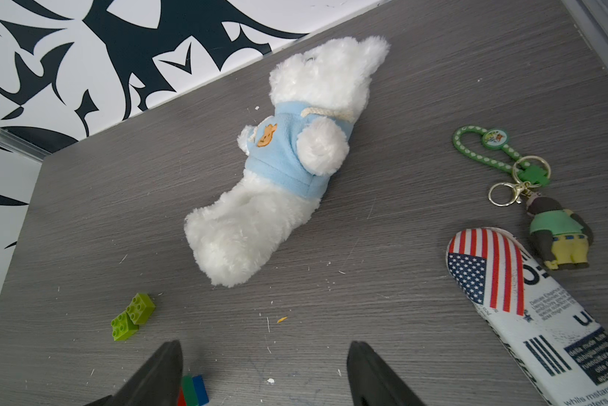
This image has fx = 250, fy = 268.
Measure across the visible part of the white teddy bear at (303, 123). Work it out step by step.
True span ~ 28.2 cm
Opposite edges: (211, 281), (353, 38)
Span in pixels = sqrt((353 - 211)**2 + (281 - 38)**2) = 281 px
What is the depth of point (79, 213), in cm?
60.3
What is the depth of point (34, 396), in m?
0.46
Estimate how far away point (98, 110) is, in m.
0.64
